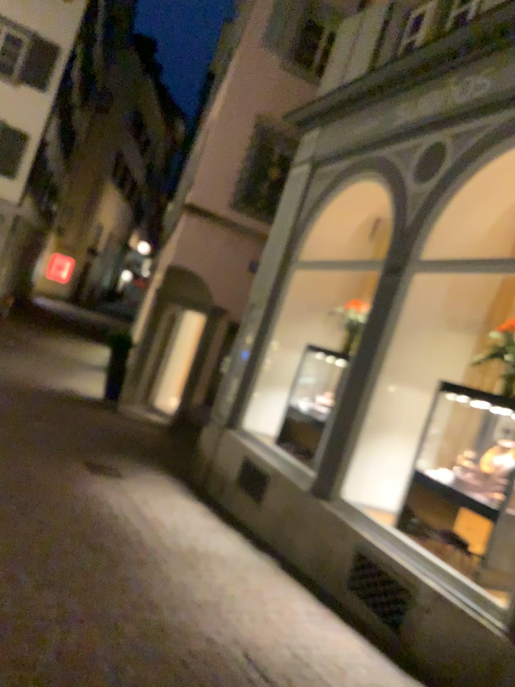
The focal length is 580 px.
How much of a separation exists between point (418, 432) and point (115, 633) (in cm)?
301

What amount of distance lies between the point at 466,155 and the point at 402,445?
237 cm

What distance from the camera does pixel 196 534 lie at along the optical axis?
4871 mm

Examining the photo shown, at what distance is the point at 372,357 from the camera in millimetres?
4828

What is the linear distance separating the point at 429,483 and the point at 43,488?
300cm

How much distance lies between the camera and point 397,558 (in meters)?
3.82

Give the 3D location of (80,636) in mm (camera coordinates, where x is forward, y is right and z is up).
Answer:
(2656, -804, -1368)

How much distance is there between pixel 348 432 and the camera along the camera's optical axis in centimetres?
475

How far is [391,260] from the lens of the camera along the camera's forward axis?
4906mm

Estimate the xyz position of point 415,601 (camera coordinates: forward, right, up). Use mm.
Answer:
(3510, 959, -1598)

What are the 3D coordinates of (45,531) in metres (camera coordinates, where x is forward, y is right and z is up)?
(3.86, -1.40, -1.30)

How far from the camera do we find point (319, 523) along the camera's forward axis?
4672 mm

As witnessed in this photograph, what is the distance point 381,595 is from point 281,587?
72 cm

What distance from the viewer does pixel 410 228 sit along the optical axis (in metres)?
4.81

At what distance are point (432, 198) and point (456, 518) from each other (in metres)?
2.48

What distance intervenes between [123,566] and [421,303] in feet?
9.97

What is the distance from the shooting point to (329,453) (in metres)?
4.82

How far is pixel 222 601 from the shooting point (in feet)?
11.8
